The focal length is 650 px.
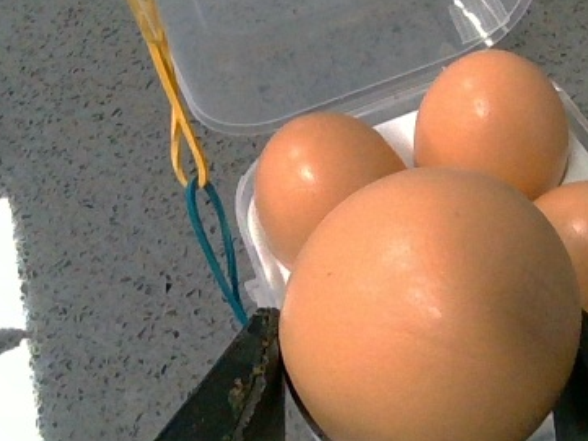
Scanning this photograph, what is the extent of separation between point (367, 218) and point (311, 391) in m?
0.023

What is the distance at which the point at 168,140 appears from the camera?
25.0 centimetres

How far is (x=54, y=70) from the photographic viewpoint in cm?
28.4

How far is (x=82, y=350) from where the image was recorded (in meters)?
0.208

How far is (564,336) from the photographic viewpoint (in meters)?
0.079

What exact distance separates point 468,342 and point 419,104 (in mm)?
127

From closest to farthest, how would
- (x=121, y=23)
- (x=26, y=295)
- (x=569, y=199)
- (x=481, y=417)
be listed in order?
(x=481, y=417) → (x=569, y=199) → (x=26, y=295) → (x=121, y=23)

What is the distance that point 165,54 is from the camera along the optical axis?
0.145 meters

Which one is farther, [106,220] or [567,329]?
[106,220]

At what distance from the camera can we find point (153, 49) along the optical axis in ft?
0.472

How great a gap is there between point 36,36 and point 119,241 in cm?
13.0

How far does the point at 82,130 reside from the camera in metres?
0.261

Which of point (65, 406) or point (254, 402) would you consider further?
point (65, 406)

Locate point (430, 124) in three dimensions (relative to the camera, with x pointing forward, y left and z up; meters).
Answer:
(0.165, -0.036, 0.025)

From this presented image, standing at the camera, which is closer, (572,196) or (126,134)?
(572,196)

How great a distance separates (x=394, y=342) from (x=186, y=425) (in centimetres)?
2.5

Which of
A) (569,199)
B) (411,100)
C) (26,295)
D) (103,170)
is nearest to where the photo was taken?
(569,199)

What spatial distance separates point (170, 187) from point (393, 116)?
0.089 metres

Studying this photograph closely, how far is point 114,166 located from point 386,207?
0.601ft

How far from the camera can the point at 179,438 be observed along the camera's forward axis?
72 mm

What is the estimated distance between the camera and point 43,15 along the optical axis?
0.309 meters

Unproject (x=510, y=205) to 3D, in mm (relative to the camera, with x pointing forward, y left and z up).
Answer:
(83, -28, 2)

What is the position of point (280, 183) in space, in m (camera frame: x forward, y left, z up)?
(0.155, 0.003, 0.009)
